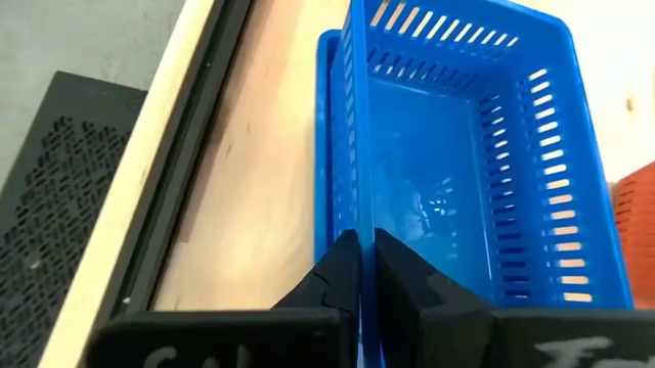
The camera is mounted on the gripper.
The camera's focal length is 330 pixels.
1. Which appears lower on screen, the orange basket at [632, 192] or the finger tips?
the finger tips
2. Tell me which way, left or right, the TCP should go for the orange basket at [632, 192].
right
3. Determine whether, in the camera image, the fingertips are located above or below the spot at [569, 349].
above
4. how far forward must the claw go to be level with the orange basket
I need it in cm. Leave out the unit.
10.9
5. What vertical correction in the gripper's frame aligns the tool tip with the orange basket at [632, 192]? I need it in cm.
2.3 down
